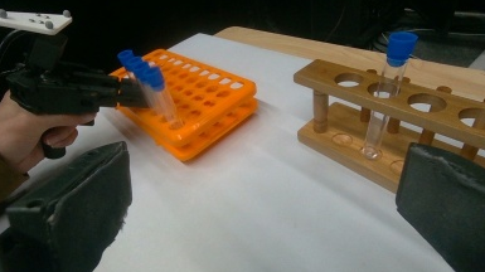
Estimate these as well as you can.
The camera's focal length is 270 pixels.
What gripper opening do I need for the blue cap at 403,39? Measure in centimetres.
1.5

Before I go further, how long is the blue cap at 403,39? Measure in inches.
0.9

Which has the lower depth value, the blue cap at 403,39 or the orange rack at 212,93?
blue cap

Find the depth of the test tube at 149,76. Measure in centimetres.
24.6

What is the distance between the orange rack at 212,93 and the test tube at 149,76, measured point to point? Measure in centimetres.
9.5

